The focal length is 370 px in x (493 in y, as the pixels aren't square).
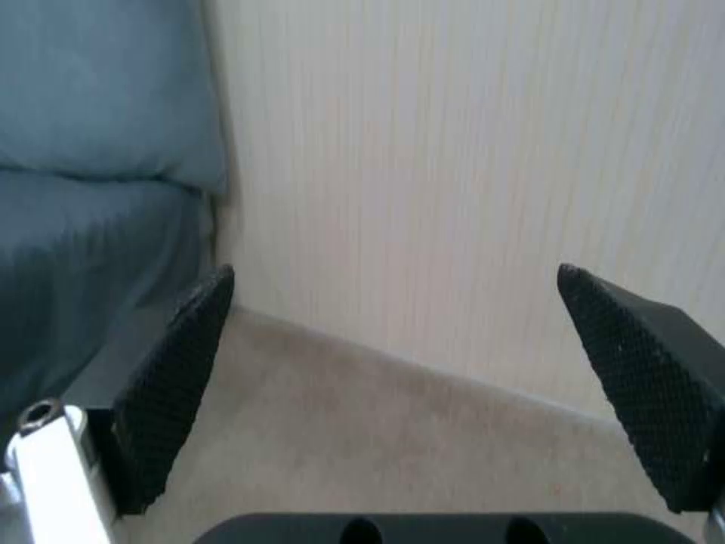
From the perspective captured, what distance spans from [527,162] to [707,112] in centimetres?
23.7

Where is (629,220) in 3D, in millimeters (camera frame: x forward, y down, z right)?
(598, -67, 438)

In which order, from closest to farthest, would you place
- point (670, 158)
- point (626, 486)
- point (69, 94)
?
1. point (670, 158)
2. point (626, 486)
3. point (69, 94)

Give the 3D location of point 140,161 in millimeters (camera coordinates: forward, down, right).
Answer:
(756, -175, -462)

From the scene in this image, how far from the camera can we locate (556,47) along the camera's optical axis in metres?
0.560

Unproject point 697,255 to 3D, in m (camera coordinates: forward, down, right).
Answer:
(0.579, -0.022, 0.532)

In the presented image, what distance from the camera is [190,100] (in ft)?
2.437

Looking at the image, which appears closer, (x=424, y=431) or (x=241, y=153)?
(x=424, y=431)

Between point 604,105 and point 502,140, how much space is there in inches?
5.96

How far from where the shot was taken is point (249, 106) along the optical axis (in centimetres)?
79.9

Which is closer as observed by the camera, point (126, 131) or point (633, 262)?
point (633, 262)

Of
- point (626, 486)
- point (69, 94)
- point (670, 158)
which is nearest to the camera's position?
point (670, 158)

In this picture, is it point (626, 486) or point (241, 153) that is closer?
point (626, 486)

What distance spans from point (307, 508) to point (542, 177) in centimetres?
58.0

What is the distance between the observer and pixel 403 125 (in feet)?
2.259

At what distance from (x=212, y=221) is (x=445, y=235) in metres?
0.591

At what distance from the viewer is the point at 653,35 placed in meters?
0.513

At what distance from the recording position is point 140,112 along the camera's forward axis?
723 mm

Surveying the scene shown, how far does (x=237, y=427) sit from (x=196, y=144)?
445 millimetres

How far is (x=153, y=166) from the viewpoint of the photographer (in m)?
0.765

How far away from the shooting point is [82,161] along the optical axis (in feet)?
2.495

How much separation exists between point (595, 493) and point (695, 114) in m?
0.473

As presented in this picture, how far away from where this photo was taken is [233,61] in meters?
0.778
